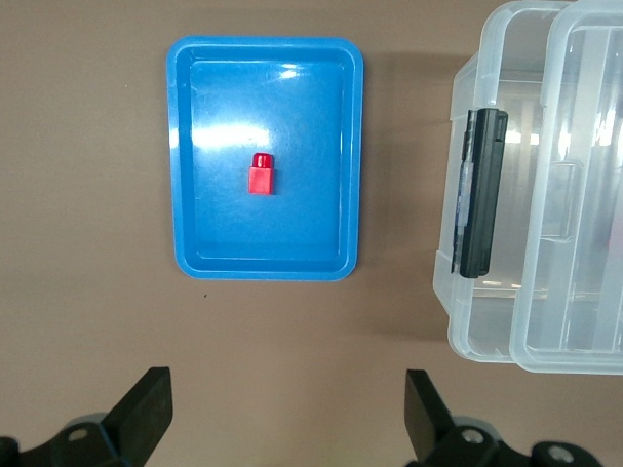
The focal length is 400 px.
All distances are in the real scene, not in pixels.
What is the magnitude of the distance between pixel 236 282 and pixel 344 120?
0.947 ft

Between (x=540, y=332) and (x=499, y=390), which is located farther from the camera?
(x=499, y=390)

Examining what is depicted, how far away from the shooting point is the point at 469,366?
63.4 centimetres

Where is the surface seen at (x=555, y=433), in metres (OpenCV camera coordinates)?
(0.411, 0.337, 0.655)

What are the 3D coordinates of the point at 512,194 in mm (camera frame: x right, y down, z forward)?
(298, -58, 587)

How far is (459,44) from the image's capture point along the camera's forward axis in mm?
553

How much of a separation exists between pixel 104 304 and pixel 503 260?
622 millimetres

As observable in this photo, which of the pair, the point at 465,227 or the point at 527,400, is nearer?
the point at 465,227

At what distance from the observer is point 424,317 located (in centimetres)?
62.0

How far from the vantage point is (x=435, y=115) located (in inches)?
22.41

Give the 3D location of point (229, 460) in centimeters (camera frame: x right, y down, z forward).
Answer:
(-14.0, 38.6, 66.5)

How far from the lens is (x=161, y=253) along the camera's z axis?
1.980 feet

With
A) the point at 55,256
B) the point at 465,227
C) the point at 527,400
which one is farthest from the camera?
the point at 527,400

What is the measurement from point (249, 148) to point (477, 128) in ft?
1.01

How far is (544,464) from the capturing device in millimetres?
91

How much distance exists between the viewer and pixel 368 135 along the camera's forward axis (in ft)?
1.88

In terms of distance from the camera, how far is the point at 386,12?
1.794 ft

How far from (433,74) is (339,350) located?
1.426 ft

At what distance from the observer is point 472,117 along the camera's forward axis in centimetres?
41.6

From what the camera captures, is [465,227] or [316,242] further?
[316,242]

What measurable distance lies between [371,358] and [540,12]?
19.63 inches

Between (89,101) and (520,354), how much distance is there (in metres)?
0.65

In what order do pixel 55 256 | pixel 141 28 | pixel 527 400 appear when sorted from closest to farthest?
pixel 141 28
pixel 55 256
pixel 527 400
